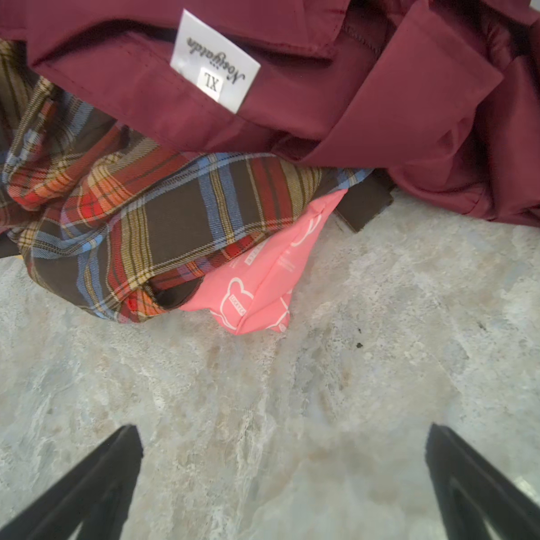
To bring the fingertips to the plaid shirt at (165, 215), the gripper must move 7.1 centimeters to the left, 3.1 centimeters up and 12.2 centimeters forward.
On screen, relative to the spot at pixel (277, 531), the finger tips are higher.
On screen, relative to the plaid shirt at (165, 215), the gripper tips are lower.
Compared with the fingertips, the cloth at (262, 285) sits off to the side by 1.1 centimeters to the left.
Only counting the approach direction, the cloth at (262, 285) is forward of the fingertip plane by 10.6 centimeters.
